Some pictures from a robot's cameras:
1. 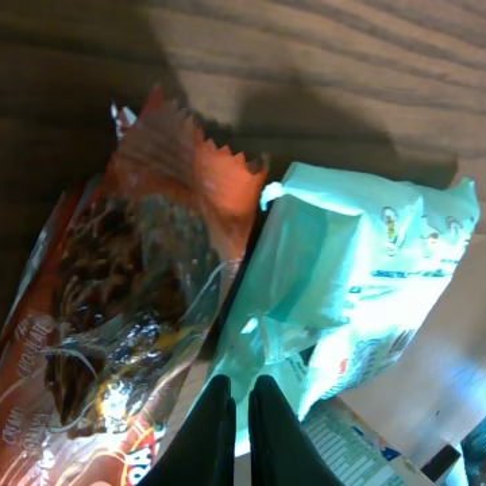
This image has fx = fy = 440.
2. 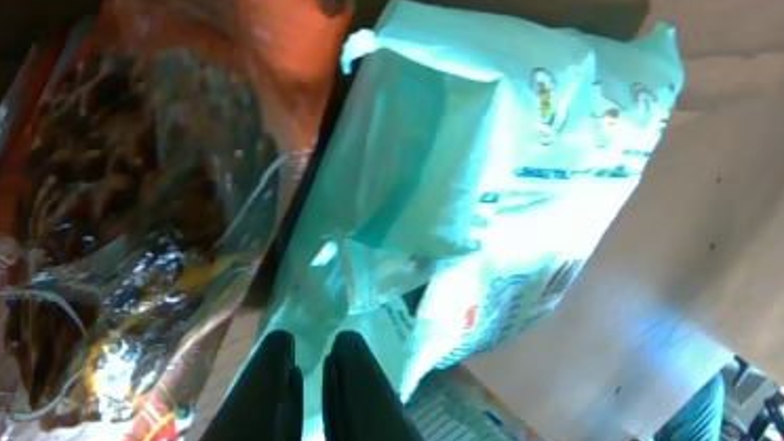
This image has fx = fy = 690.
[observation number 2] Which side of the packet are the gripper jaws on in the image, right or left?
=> right
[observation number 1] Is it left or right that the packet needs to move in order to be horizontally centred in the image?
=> right
